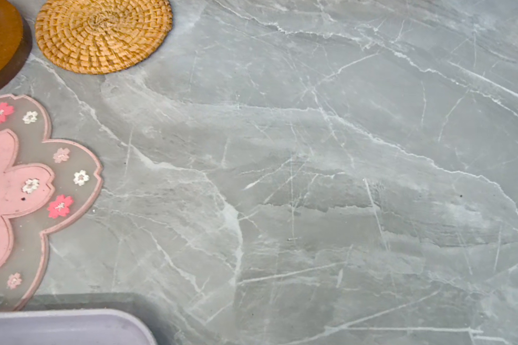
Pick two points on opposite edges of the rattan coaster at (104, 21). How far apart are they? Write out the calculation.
Physical size ≈ 10.8 cm
Opposite edges: (36, 40), (169, 6)
Apparent size = √((169 − 36)² + (40 − 6)²) = 137 px
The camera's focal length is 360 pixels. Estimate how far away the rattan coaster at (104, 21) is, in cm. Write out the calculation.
Distance from the camera = focal length × physical size ÷ apparent size = 360 × 10.8 ÷ 137 = 28.4 cm
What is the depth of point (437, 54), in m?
0.316
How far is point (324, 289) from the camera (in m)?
0.226
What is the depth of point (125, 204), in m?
0.238
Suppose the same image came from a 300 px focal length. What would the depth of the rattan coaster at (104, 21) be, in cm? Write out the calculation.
Distance from the camera = focal length × physical size ÷ apparent size = 300 × 10.8 ÷ 137 = 23.6 cm
